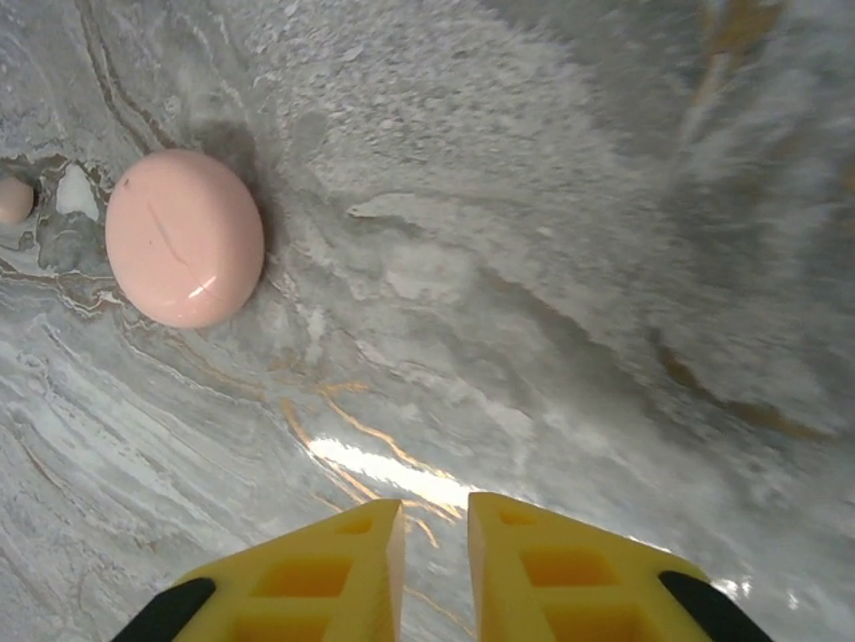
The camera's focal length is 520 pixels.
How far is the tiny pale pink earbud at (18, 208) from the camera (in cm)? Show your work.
Actual size ≈ 1.5 cm
Edge pixels: (18, 179), (18, 224)
Size in the image = 224 − 179 = 45 px
Depth = focal length × actual size / size in the image = 520 × 1.5 / 45 = 17.3 cm
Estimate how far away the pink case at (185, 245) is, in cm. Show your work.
Actual size ≈ 4.8 cm
Edge pixels: (185, 150), (185, 327)
Size in the image = 327 − 150 = 177 px
Depth = focal length × actual size / size in the image = 520 × 4.8 / 177 = 14.1 cm
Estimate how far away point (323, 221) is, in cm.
14.3
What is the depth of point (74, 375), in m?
0.192
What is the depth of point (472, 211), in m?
0.126
